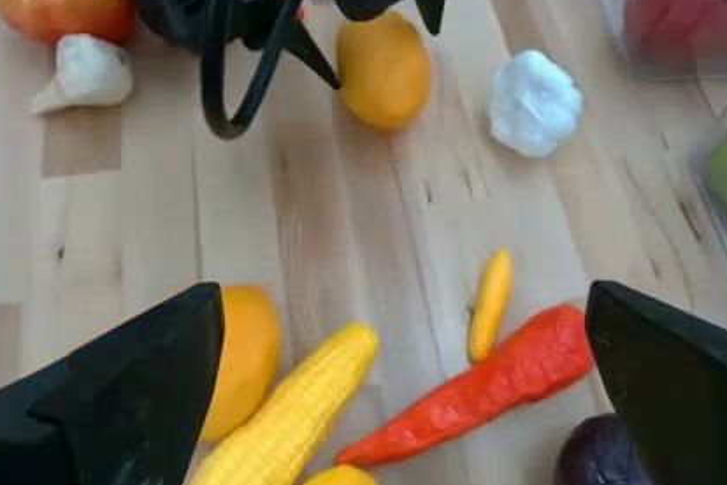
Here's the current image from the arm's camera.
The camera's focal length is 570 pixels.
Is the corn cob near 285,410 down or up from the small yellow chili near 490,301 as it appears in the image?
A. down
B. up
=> A
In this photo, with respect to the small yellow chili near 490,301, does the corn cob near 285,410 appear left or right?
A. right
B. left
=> B
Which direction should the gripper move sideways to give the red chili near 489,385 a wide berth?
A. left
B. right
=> A
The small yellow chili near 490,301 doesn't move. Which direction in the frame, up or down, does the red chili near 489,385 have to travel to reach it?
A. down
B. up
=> B
